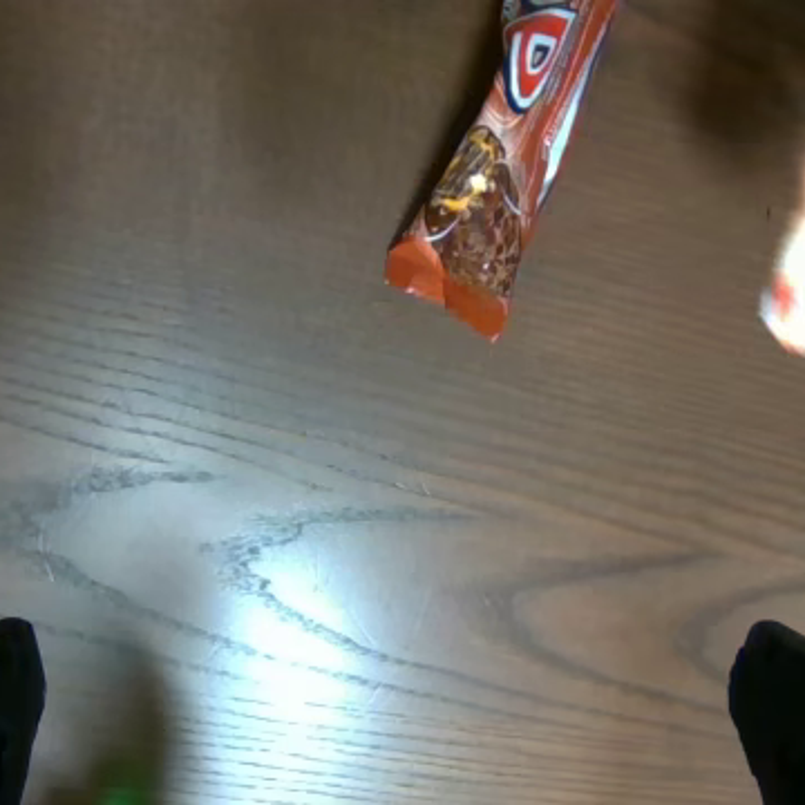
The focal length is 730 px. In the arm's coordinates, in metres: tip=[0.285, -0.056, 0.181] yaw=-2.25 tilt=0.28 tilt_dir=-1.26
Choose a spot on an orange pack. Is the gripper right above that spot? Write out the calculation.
Orange pack: pixel (455, 258)
Going straight down, the gripper lands at: (302, 383)
Gap right in the picture ≈ 0.052 m
Gap up in the picture ≈ 0.048 m
Picture right, in the arm's axes = (cos(yaw), sin(yaw)) = (cos(-2.25), sin(-2.25)) = (-0.628, -0.778)
Picture up, in the arm's axes = (-sin(yaw), cos(yaw)) = (0.778, -0.628)
Move = gap right · picture right + gap up · picture up = 0.052 · (-0.628, -0.778) + 0.048 · (0.778, -0.628) = (0.005, -0.071) m
Goal = tip + move = (0.285, -0.056) + (0.005, -0.071) = (0.290, -0.127) m
Length of the move = √(0.005² + (-0.071)²) = 0.071 m
Lined up (within 0.02 m)? 0.071 ≥ 0.02, so no
